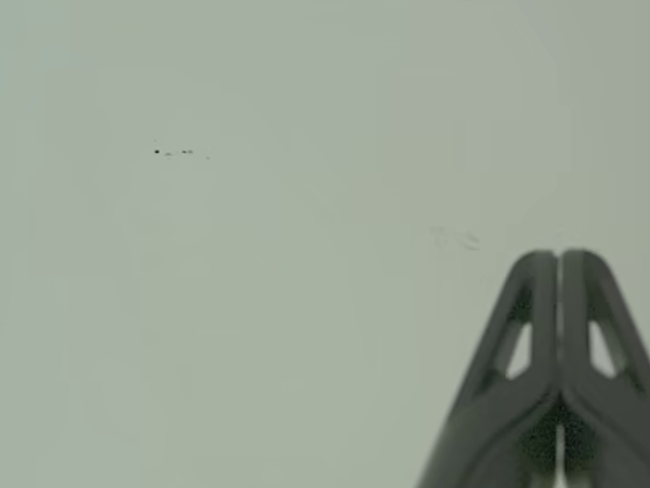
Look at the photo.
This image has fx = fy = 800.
closer to viewer pixel (132,324) vs pixel (606,67) = Pixel (606,67).
sensor-to-pixel (337,38) distance = 64.6 centimetres.
point-to-point distance pixel (649,88)–pixel (337,38) = 24.9 centimetres.
camera range to pixel (616,186) = 64.4 centimetres.
pixel (160,339) distance to camera = 90.9 centimetres.
pixel (394,187) depth from viewpoint = 71.6 centimetres.
